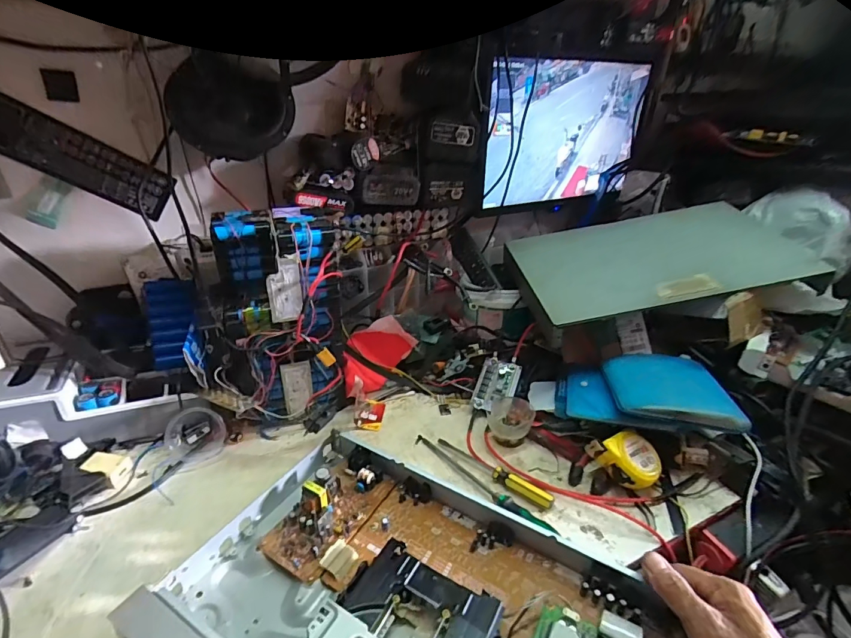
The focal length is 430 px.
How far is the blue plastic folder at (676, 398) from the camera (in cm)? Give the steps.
Edge pixels: (606, 382), (739, 407)
Physical size across the line of sight ≈ 18.4 cm
Apparent size = √((739 − 606)² + (407 − 382)²) = 135 px
Depth = focal length × physical size / apparent size = 430 × 18.4 / 135 = 58.6 cm
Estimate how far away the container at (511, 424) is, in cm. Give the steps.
Edge pixels: (511, 397), (511, 447)
Physical size across the line of sight ≈ 7.3 cm
Apparent size = 447 − 397 = 50 px
Depth = focal length × physical size / apparent size = 430 × 7.3 / 50 = 62.8 cm
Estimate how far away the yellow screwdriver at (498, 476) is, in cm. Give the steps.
Edge pixels: (438, 439), (552, 506)
Physical size across the line of sight ≈ 17.2 cm
Apparent size = √((552 − 438)² + (506 − 439)²) = 132 px
Depth = focal length × physical size / apparent size = 430 × 17.2 / 132 = 56.0 cm
